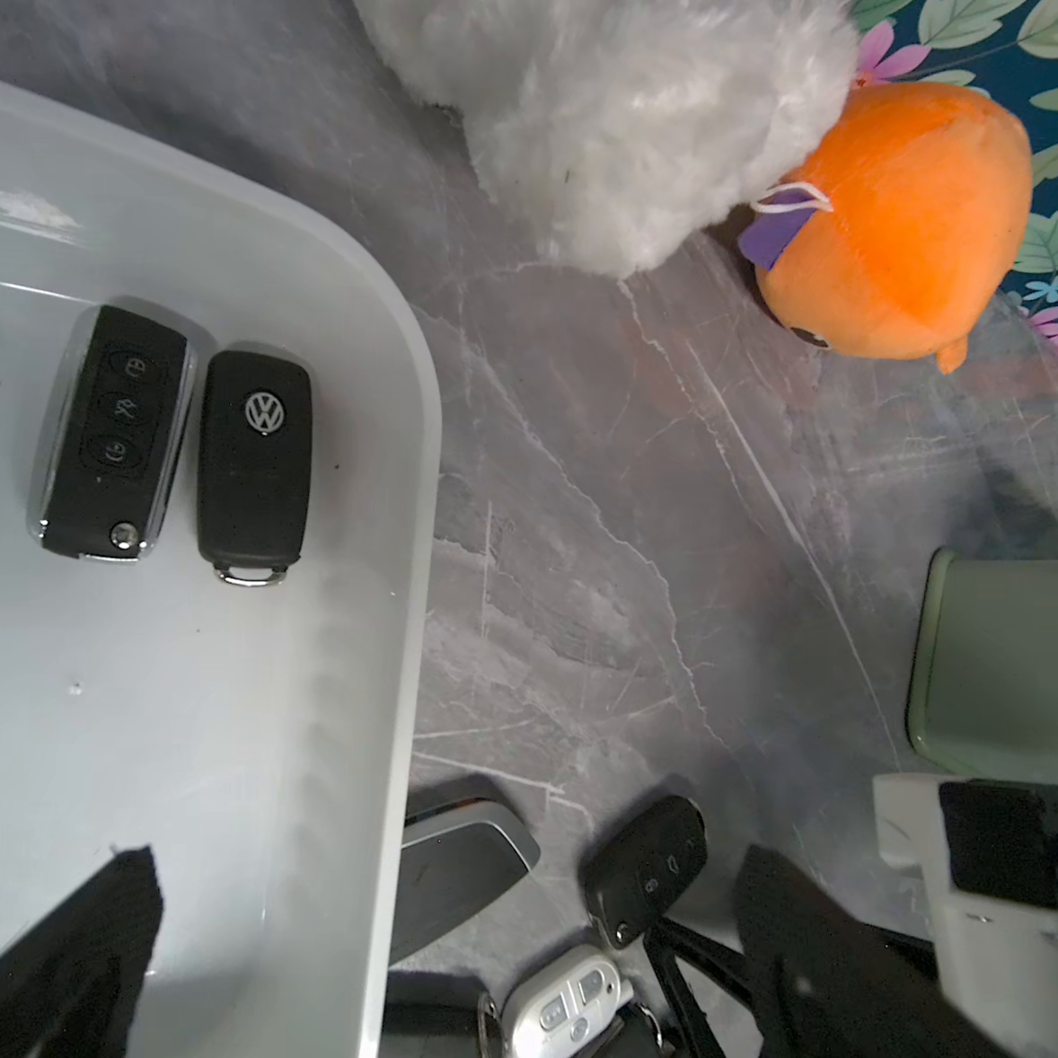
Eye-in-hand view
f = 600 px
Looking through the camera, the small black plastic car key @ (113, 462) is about 169 mm away.
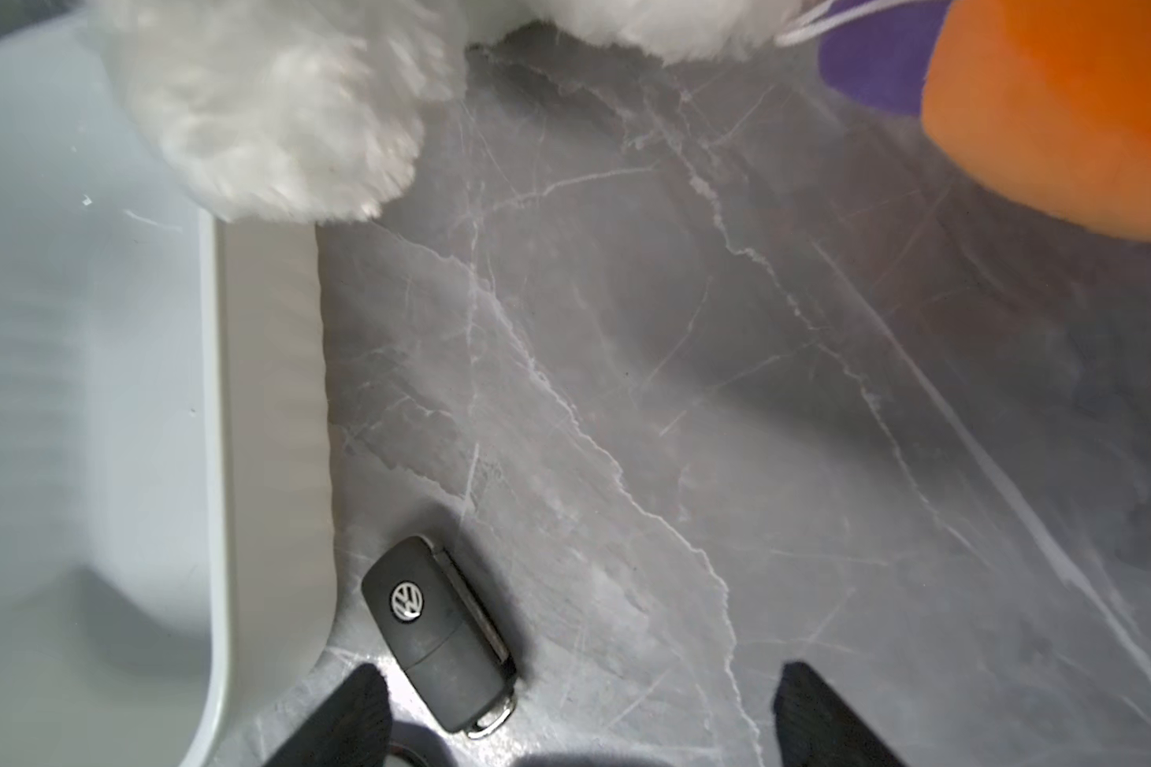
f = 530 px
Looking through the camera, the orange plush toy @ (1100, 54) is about 108 mm away.
